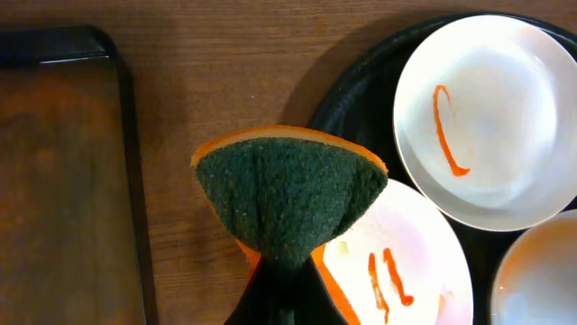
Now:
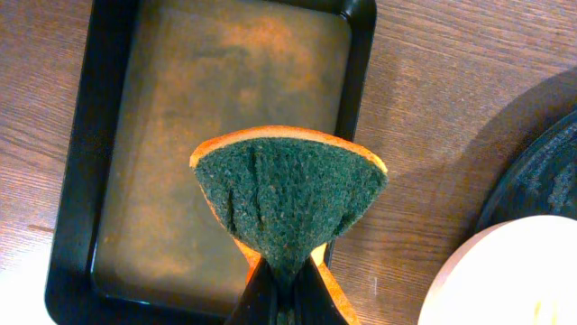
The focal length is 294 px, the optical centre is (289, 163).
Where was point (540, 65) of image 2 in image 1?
[309, 47]
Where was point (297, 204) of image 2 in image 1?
moved
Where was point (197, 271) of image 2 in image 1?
out of view
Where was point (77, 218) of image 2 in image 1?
out of view
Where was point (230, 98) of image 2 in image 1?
[28, 163]
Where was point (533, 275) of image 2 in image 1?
[357, 231]
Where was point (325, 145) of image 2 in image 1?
moved
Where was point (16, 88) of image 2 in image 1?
out of view
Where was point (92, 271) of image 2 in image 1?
out of view
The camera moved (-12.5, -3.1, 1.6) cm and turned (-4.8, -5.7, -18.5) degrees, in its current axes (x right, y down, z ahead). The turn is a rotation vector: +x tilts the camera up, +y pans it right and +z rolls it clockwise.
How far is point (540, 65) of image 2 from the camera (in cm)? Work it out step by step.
In image 1: (309, 47)
Lens distortion: small
With the camera's turn undone = (309, 47) rotated by (4.8, 5.7, 18.5) degrees = (382, 34)
Parallax in x = 382 - 540 = -158 px
Pixels from centre = 382 - 289 = 93 px
Depth = (focal length × move right - pixels from centre × move ahead) / parallax = (294 × (-12.5) - 93 × 1.6) / (-158) = (-3675 - 148.8) / (-158) = -3823.8 / (-158) = 24.2 cm
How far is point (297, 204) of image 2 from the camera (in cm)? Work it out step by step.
In image 1: it moved, so can't triangulate
Depth by eye ≈ 7.7 cm
